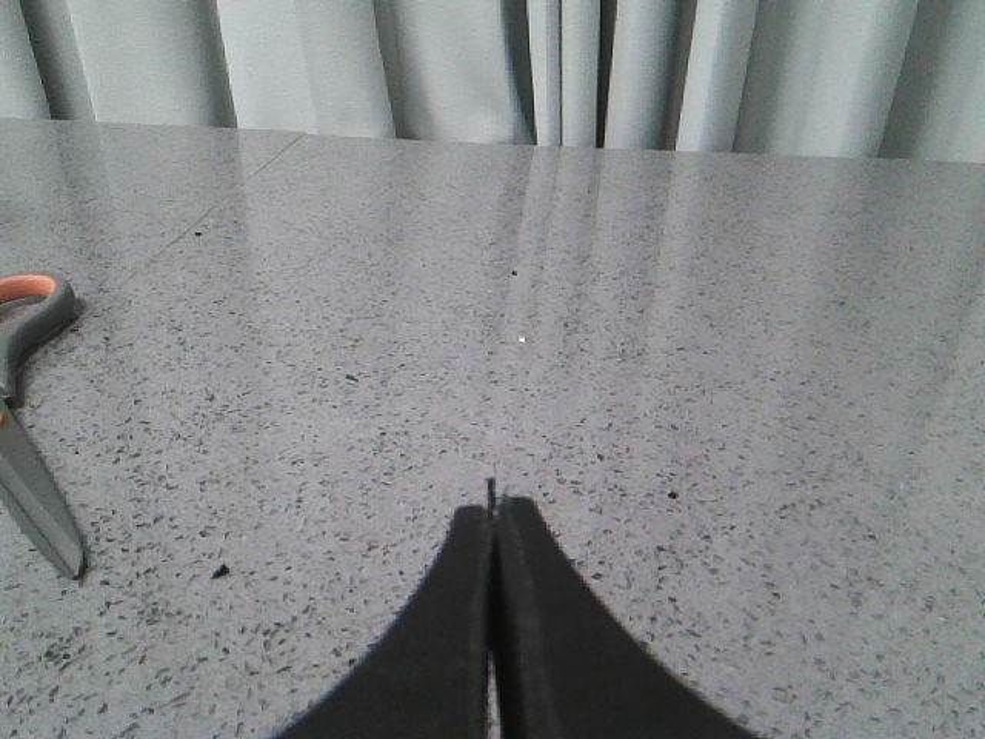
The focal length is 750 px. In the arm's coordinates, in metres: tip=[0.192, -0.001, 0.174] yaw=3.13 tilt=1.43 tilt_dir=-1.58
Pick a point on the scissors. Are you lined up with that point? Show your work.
Scissors: at (28, 491)
Spot straight below the gripper: below the picture
Gap right in the picture ≈ -0.136 m
Gap up in the picture ≈ 0.088 m
Picture right, in the arm's axes = (cos(yaw), sin(yaw)) = (cos(3.13), sin(3.13)) = (-1.000, 0.012)
Picture up, in the arm's axes = (-sin(yaw), cos(yaw)) = (-0.012, -1.000)
Move = gap right × picture right + gap up × picture up = -0.136 × (-1.000, 0.012) + 0.088 × (-0.012, -1.000) = (0.135, -0.090) m
Target = tip + move = (0.192, -0.001) + (0.135, -0.090) = (0.327, -0.091) m
Length of the move = √(0.135² + (-0.090)²) = 0.162 m
Lined up (within 0.02 m)? 0.162 ≥ 0.02, so no
